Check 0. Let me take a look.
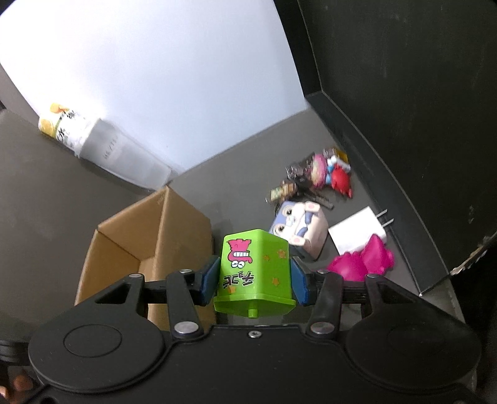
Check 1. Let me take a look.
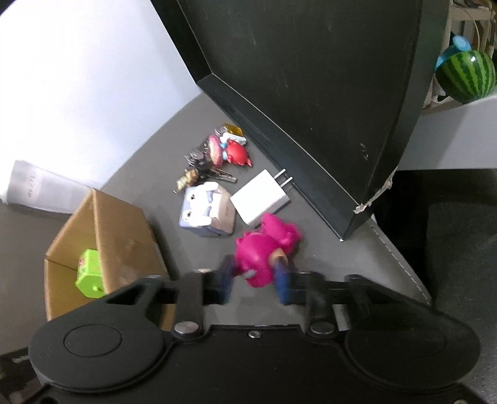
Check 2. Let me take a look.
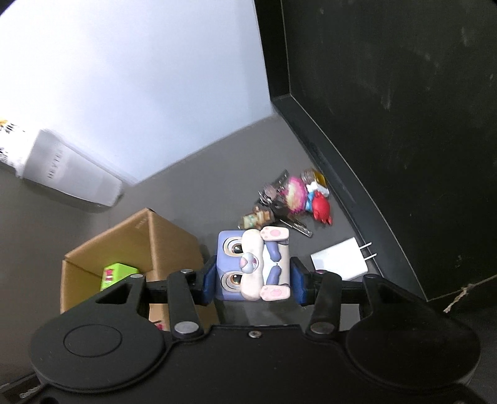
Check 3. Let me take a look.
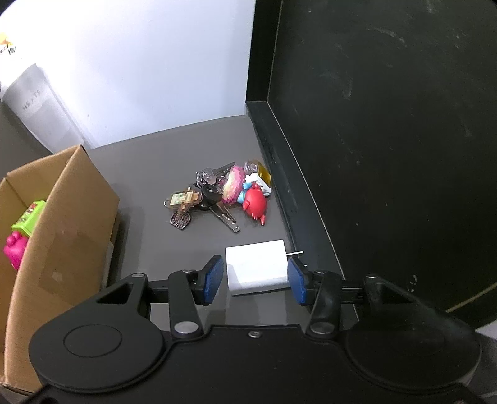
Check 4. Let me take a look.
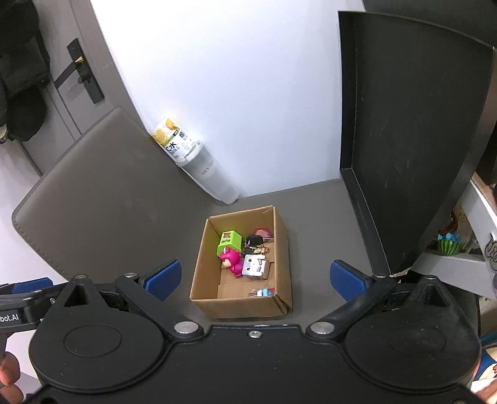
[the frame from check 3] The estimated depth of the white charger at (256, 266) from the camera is 176 mm.
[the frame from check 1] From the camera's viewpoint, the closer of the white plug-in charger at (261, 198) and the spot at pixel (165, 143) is the white plug-in charger at (261, 198).
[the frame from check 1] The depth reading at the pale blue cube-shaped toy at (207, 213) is 218 mm.
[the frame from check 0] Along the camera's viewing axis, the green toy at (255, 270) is 116 mm out.
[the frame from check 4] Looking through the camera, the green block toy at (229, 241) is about 469 mm away.
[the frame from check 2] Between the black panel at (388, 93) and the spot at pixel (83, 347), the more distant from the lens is the black panel at (388, 93).
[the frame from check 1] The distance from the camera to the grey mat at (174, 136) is 342 mm.
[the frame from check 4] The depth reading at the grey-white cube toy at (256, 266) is 426 mm.
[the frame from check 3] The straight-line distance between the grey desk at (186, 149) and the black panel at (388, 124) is 255 mm.
